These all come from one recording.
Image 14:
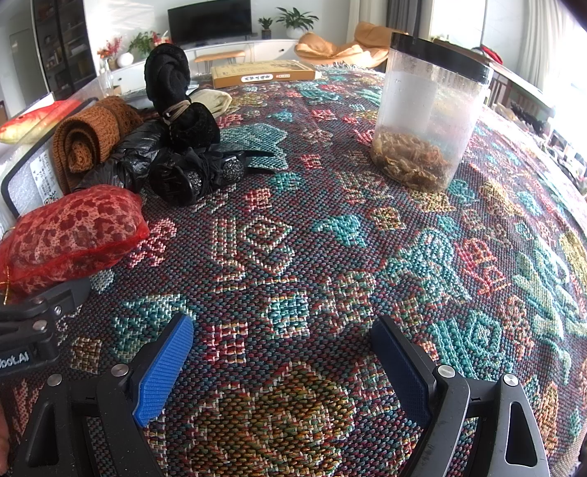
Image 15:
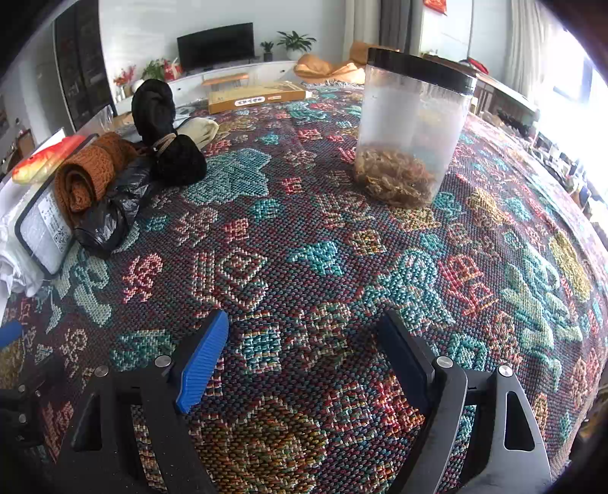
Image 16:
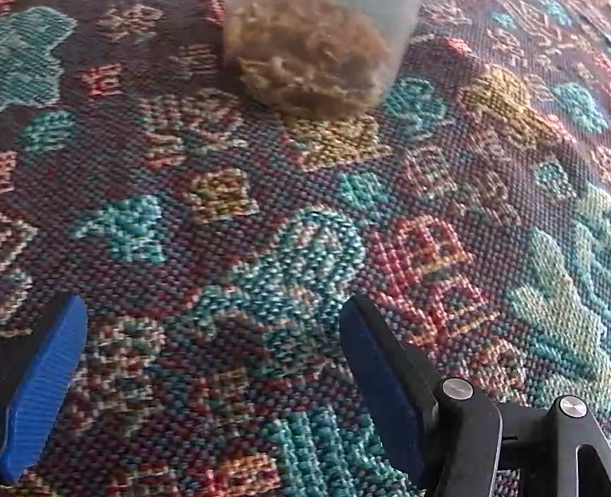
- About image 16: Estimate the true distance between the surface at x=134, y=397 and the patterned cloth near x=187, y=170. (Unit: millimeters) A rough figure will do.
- I'd say 82 mm.
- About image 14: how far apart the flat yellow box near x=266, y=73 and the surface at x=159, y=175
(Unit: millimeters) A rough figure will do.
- Looks like 331 mm.
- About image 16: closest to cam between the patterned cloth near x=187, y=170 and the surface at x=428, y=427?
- That would be the surface at x=428, y=427.
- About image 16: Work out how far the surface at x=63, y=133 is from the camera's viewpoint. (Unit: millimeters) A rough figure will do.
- Estimated at 150 mm.
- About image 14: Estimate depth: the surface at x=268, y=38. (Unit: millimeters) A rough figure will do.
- Roughly 2078 mm.
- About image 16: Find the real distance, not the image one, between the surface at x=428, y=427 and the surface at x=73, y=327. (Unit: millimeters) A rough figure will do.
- It comes to 86 mm.
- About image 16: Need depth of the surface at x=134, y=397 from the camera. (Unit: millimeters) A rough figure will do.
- 112 mm.
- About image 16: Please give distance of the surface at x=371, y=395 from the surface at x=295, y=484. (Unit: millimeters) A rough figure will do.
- My estimate is 37 mm.
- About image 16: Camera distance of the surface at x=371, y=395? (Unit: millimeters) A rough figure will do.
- Maybe 99 mm.
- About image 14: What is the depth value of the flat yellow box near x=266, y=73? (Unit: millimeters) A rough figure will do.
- The camera is 372 mm from the flat yellow box near x=266, y=73.
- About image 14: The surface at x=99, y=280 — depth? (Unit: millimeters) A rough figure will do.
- It's roughly 126 mm from the lens.
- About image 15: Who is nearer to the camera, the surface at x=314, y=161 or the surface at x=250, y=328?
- Going with the surface at x=250, y=328.
